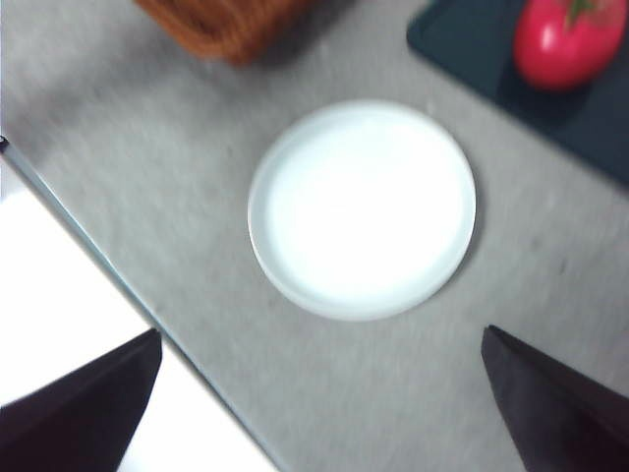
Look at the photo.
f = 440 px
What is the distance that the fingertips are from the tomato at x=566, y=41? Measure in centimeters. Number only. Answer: 30.7
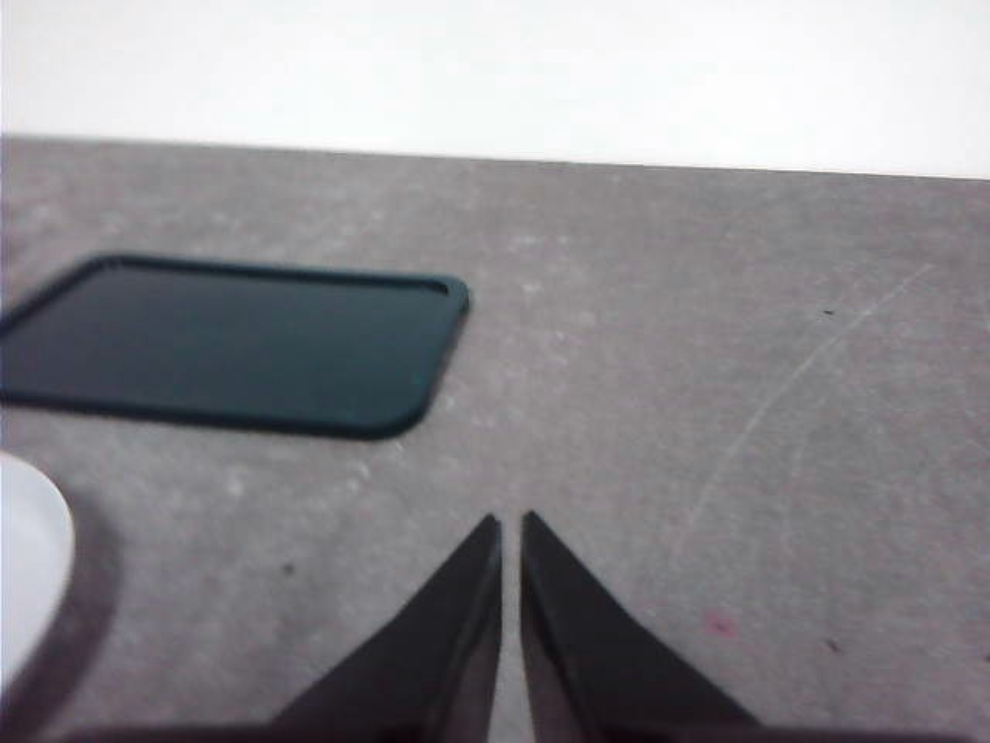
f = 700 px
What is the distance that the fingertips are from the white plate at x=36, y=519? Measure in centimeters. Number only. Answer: 24.2
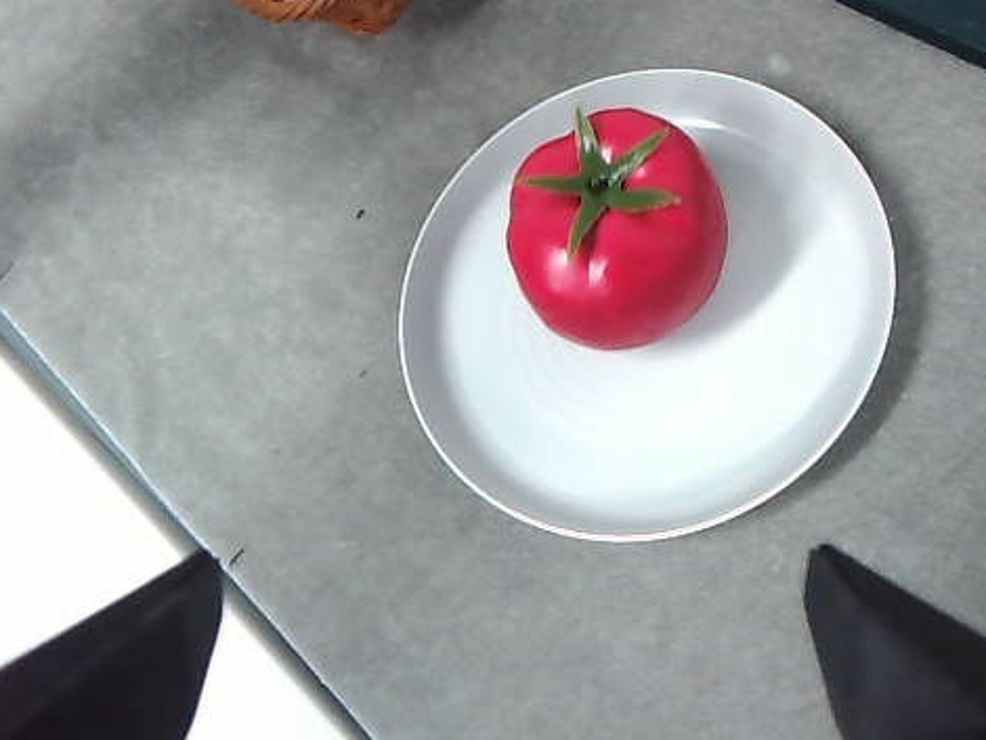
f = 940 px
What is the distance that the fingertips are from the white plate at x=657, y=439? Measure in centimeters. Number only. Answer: 22.8
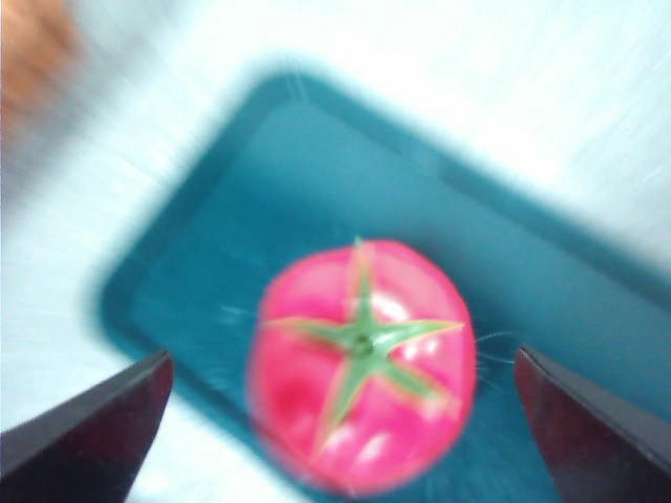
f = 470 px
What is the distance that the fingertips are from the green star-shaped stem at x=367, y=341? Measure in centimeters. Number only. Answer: 1.7
